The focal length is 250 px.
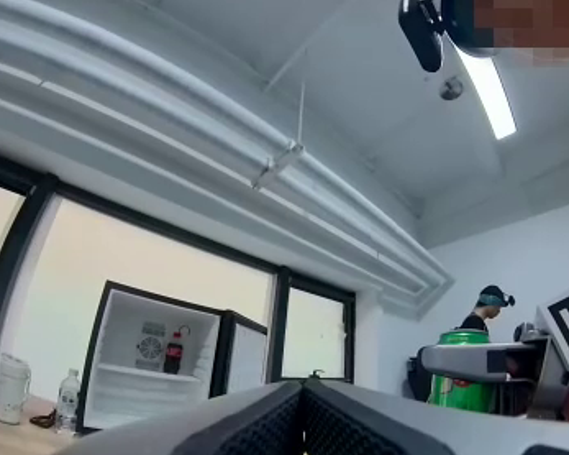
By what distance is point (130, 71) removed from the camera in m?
0.82

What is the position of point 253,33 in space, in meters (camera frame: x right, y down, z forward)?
(-0.246, -1.488, 1.659)

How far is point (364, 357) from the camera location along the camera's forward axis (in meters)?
1.98

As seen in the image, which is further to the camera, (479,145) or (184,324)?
(479,145)

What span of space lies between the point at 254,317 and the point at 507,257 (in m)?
2.61

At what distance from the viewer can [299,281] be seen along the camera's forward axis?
6.474 ft

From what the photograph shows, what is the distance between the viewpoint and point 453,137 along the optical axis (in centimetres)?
220.1

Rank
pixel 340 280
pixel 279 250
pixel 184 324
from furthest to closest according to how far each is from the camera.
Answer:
1. pixel 340 280
2. pixel 279 250
3. pixel 184 324

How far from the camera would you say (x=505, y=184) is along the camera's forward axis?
231.0 centimetres

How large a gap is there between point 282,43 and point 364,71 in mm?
691

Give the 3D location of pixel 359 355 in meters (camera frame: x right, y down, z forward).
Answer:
(0.690, 1.167, 2.018)

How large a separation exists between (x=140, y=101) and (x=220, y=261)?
1.09 meters

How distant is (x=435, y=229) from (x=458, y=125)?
133.2cm

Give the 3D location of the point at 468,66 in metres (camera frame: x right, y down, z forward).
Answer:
(1.188, -1.098, 1.263)

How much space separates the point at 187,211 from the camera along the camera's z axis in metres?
1.33

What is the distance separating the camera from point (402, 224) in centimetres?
278.2

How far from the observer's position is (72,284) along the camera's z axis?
3.435 feet

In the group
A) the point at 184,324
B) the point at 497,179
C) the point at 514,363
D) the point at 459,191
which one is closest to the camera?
the point at 514,363

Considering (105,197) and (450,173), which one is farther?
(450,173)

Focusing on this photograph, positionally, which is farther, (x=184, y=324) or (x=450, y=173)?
(x=450, y=173)

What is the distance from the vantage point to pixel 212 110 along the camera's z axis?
0.99 metres

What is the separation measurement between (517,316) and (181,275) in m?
2.98

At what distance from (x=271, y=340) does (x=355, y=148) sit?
2056 millimetres
